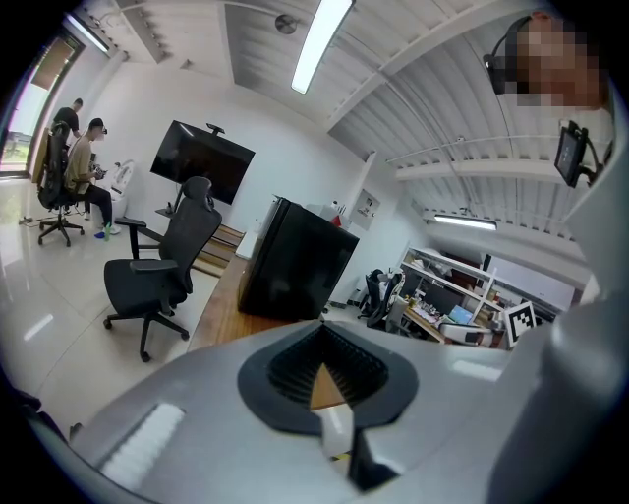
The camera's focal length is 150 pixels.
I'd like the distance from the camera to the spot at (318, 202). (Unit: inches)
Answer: 89.0 in from the camera.
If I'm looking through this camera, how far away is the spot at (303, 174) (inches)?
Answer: 81.5 in from the camera.
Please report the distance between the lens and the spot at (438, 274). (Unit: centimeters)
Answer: Roughly 333.3 cm.
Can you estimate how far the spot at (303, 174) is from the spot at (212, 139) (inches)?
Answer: About 50.9 in, straight-line.
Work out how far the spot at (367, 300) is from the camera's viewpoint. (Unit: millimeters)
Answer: The spot at (367, 300) sits about 2896 mm away.
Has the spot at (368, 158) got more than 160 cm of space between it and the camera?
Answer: Yes.
